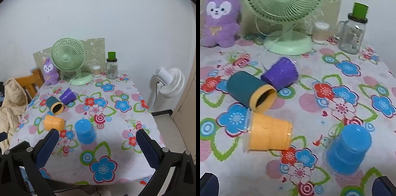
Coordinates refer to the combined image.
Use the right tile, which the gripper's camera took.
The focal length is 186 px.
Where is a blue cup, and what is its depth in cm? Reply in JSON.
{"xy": [348, 149], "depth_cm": 27.6}
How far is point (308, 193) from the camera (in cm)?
29.8
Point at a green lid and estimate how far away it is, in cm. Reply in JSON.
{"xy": [360, 10], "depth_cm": 51.1}
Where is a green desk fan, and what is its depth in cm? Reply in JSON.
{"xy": [283, 2], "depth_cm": 40.5}
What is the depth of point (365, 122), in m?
0.412
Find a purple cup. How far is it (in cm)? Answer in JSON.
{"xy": [280, 73], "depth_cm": 41.7}
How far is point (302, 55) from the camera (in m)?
0.579
